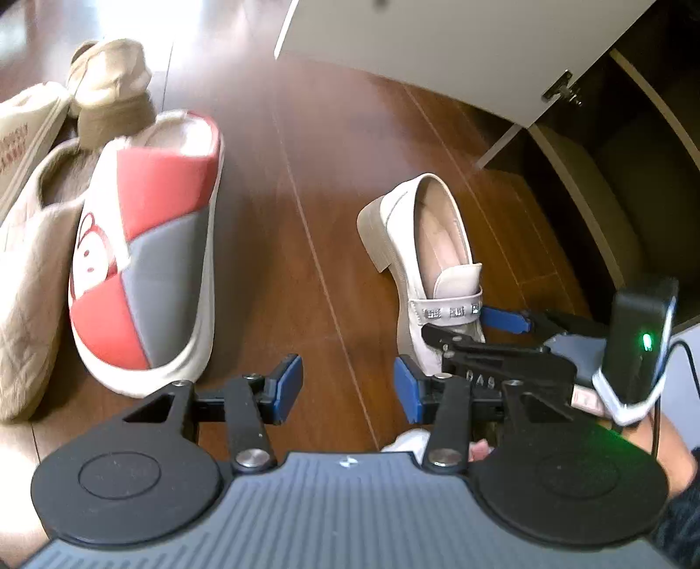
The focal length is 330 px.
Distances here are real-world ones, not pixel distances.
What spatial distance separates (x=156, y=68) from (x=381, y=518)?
50.7 cm

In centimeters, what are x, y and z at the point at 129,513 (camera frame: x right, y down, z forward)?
(-3.9, 3.9, 3.6)

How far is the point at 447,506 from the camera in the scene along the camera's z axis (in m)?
0.05

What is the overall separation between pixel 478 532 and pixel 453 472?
1.8 centimetres

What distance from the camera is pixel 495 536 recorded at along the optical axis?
38 millimetres

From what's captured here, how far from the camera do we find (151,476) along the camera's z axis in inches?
1.88

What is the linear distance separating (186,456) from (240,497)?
0.02 meters

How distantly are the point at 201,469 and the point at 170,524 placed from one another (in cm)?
1.7

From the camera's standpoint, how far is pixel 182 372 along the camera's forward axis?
19.8cm

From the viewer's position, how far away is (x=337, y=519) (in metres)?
0.04

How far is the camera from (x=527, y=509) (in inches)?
1.64

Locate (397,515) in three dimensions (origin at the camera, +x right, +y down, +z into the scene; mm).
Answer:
(7, 38, 46)

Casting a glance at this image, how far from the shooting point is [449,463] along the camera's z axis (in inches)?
2.29

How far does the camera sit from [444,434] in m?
0.07

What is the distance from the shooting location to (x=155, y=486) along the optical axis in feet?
0.15

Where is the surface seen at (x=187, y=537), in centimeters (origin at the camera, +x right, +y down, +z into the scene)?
(-2.7, 3.9, 3.6)
